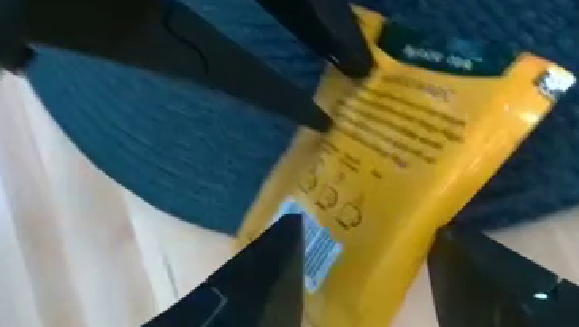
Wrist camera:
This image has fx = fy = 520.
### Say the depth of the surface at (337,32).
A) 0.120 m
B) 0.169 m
A

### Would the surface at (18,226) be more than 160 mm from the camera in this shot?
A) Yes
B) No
A

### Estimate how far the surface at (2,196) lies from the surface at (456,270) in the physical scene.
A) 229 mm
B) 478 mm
A

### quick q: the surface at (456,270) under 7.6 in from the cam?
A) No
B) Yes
B

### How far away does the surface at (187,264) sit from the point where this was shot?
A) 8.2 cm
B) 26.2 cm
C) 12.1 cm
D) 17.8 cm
D

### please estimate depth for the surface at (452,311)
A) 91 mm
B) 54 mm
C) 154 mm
A

